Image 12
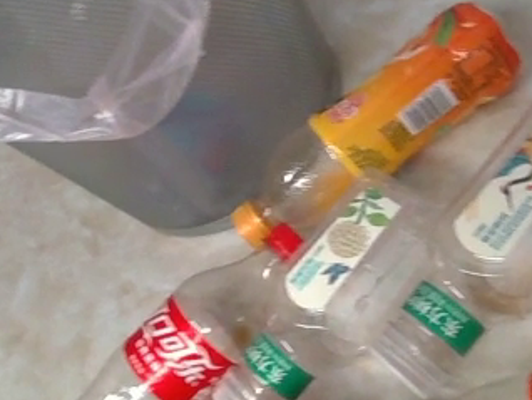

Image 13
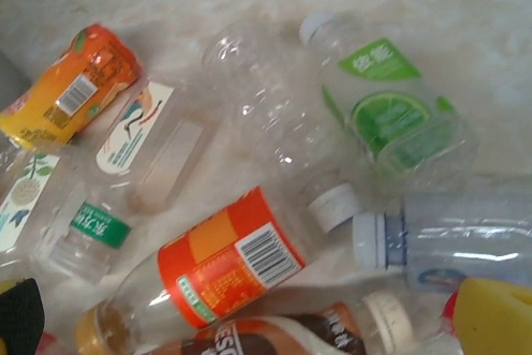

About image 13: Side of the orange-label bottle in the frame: left.
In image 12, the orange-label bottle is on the right.
